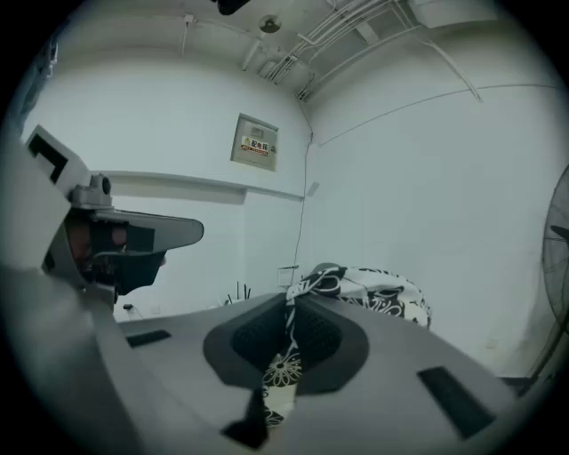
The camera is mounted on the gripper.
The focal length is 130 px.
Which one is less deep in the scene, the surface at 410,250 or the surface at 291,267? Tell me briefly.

The surface at 410,250.

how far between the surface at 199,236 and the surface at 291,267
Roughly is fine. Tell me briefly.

Roughly 1409 millimeters in a straight line.

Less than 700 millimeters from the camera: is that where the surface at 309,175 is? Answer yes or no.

no

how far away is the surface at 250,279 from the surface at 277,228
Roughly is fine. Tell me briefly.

I'd say 571 millimeters.

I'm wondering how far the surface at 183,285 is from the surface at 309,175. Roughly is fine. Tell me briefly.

Roughly 1689 millimeters in a straight line.

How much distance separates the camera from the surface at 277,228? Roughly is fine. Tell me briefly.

I'd say 1391 millimeters.

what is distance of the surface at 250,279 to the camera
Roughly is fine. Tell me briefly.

Approximately 1180 millimeters.

